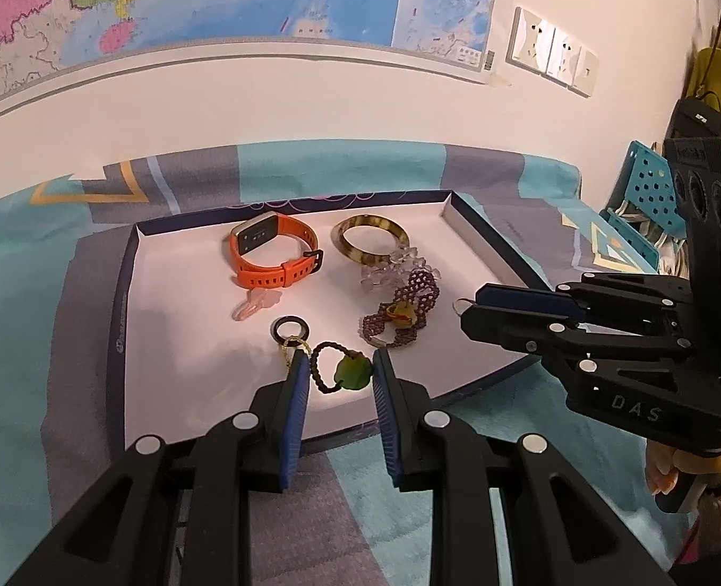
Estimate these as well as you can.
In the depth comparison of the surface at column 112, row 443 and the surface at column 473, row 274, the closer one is the surface at column 112, row 443.
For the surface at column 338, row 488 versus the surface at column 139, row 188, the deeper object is the surface at column 139, row 188.
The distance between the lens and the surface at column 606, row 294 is 13.4 cm.
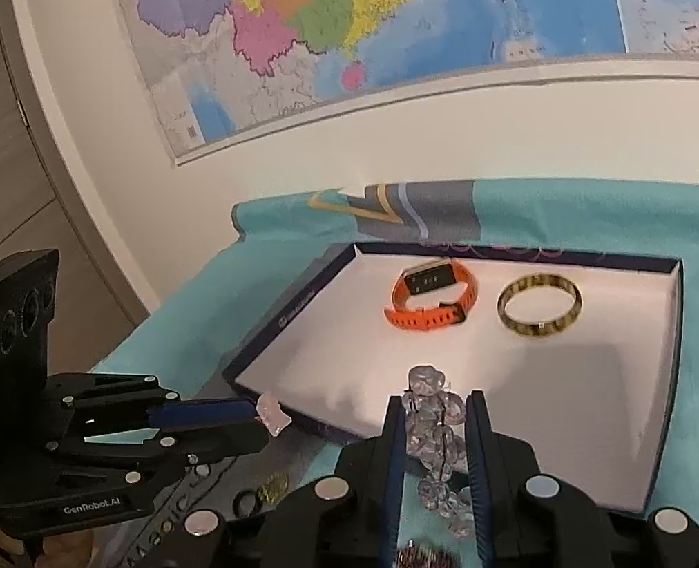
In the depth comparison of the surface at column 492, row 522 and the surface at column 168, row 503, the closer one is the surface at column 492, row 522.
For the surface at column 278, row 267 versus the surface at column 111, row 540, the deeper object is the surface at column 278, row 267.
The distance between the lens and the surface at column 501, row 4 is 28.3 cm.
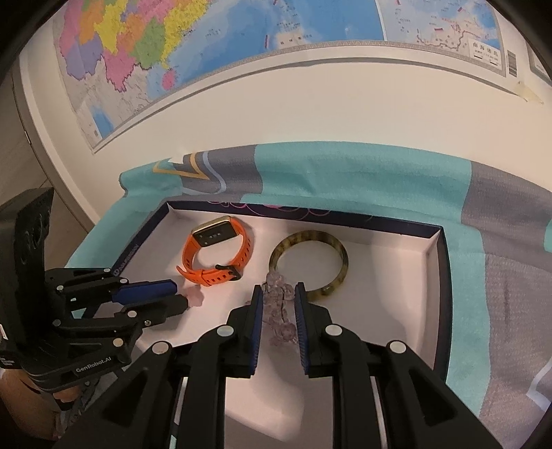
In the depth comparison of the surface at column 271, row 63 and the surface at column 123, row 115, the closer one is the surface at column 271, row 63.
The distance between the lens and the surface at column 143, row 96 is 24.2 cm.
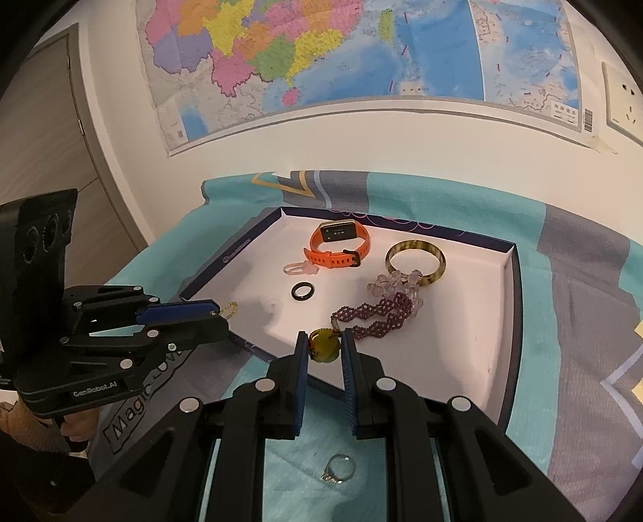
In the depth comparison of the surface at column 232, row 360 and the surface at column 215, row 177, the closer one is the surface at column 232, row 360.
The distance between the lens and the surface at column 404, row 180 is 30.1 cm.
